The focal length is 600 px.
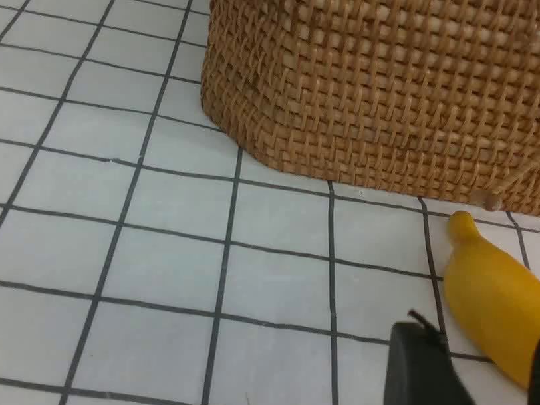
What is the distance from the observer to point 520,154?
0.946ft

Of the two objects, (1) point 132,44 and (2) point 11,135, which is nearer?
(2) point 11,135

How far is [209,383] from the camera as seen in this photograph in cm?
21.5

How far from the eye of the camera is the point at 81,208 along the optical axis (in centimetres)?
26.0

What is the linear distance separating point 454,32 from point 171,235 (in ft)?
0.475

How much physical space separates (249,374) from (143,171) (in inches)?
4.46

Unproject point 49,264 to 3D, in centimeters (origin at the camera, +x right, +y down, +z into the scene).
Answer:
(-8.8, 2.5, 23.7)

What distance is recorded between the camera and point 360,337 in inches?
9.51

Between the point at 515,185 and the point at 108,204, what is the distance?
7.66 inches

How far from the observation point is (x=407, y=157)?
0.291 metres

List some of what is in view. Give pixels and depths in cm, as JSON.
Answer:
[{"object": "basket", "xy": [420, 86], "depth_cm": 26.5}]

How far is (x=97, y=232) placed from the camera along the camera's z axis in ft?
0.829

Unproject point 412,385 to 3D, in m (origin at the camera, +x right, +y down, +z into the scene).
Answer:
(0.022, 0.028, 0.093)

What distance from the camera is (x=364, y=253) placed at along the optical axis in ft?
0.899

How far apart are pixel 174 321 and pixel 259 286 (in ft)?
0.128

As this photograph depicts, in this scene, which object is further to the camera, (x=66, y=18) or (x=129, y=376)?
(x=66, y=18)

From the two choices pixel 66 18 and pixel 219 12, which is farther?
pixel 66 18

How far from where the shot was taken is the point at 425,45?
253mm
